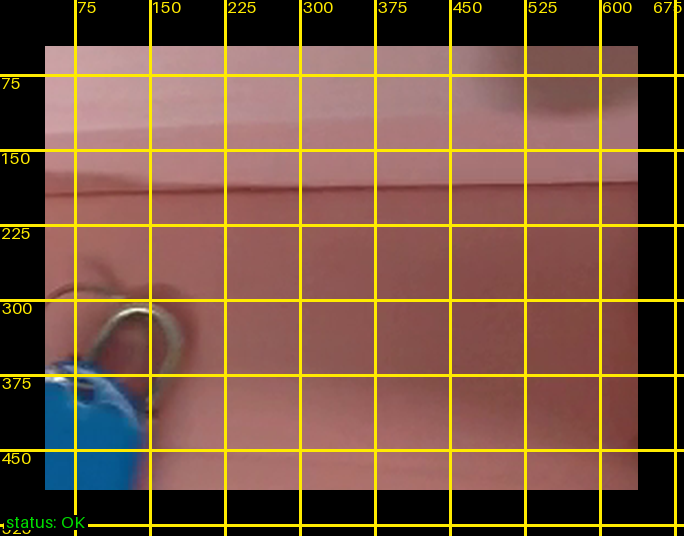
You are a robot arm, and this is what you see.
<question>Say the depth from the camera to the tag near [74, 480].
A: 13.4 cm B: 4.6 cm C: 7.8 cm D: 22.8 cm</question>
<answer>A</answer>
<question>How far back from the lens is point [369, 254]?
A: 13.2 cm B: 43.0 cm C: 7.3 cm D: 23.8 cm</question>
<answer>A</answer>
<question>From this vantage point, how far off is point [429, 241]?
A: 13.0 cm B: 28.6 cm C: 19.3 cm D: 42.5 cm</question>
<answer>A</answer>
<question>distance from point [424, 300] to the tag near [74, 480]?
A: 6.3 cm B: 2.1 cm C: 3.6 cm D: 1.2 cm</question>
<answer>A</answer>
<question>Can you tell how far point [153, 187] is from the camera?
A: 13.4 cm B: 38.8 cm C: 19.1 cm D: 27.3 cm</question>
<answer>A</answer>
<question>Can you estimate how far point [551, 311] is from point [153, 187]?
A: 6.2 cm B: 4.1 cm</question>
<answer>A</answer>
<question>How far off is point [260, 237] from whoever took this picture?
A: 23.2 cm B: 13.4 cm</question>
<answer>B</answer>
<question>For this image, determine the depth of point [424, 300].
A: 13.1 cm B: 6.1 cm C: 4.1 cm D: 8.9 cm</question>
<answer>A</answer>
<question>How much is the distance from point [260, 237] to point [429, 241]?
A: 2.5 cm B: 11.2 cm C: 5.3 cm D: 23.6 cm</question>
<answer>A</answer>
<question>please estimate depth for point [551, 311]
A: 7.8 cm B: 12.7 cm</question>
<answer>B</answer>
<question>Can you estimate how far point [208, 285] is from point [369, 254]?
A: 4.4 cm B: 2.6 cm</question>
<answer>B</answer>
